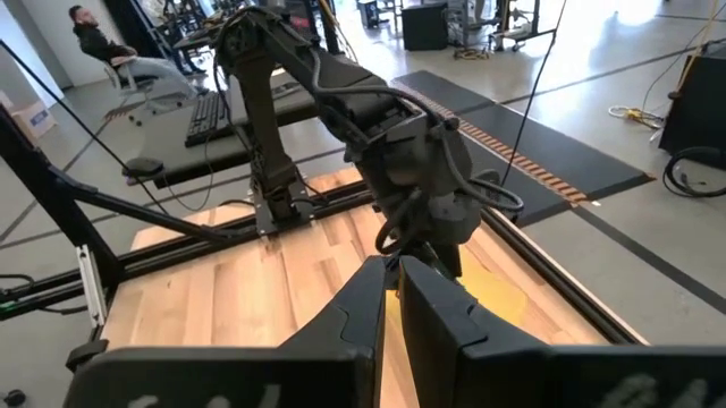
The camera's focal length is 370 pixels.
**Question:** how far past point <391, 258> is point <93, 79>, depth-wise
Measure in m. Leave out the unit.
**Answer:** 5.304

